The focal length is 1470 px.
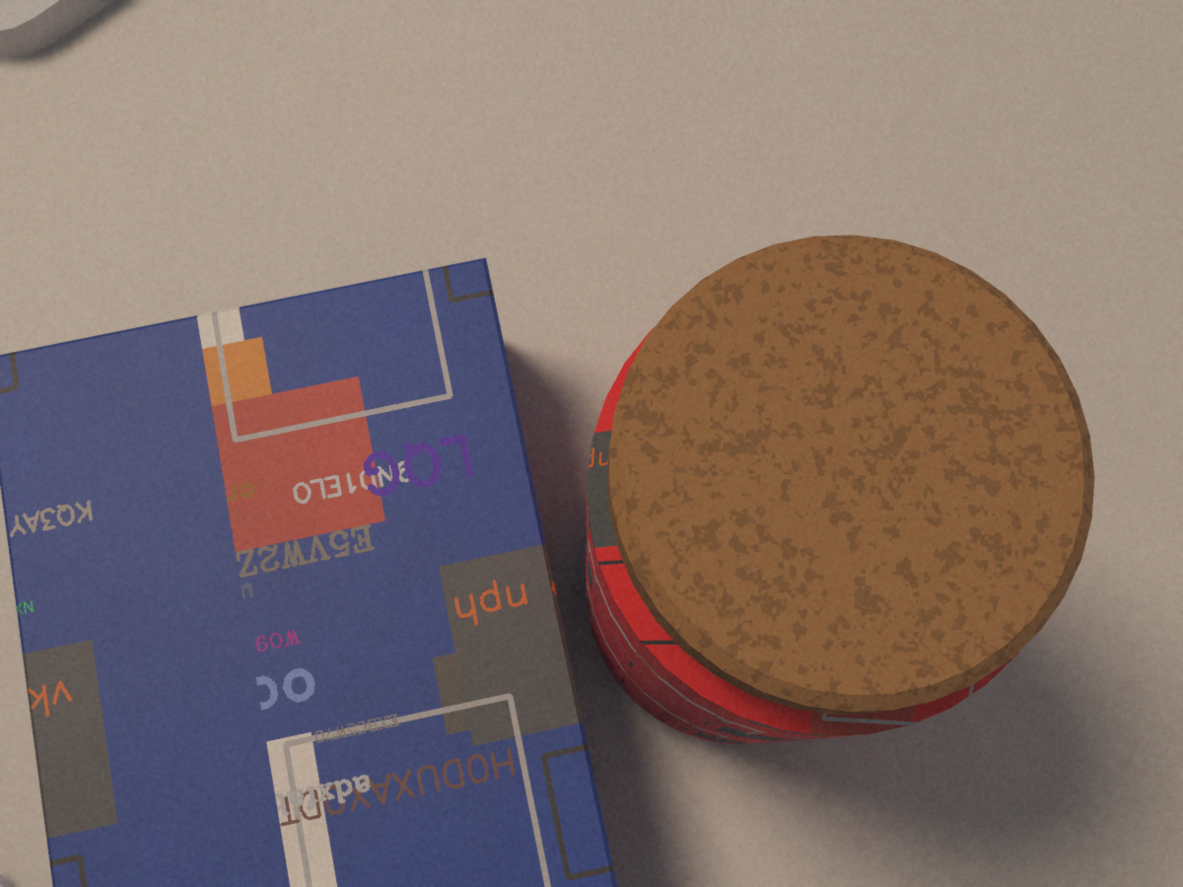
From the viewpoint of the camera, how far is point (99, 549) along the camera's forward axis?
0.28 metres

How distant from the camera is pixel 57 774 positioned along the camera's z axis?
272 mm

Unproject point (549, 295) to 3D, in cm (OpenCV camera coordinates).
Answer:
(-1.0, -3.6, 35.5)

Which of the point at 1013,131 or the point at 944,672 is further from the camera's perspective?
the point at 1013,131

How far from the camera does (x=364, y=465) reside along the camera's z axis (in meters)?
0.28

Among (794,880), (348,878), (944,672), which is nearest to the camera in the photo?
(944,672)

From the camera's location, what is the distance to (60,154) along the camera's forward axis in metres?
0.36

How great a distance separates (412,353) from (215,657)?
6.9cm

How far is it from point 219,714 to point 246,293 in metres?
0.12

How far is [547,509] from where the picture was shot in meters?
0.34

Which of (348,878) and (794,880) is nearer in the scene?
(348,878)

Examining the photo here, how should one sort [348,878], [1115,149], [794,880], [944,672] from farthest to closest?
[1115,149] → [794,880] → [348,878] → [944,672]

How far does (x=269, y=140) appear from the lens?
0.36 meters

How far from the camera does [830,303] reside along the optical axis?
19.6cm

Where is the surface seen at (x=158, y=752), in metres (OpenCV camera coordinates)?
(-0.081, 0.058, 0.273)

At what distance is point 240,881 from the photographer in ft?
0.88

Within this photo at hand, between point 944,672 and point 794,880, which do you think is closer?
point 944,672

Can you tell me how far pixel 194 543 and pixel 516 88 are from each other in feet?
0.49

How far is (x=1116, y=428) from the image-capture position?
348mm

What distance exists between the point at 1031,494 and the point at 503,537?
11.8 centimetres

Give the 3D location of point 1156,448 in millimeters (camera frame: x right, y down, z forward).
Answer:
(134, 1, 347)

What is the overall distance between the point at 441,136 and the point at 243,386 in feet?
0.34

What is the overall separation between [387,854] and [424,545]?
0.06 metres
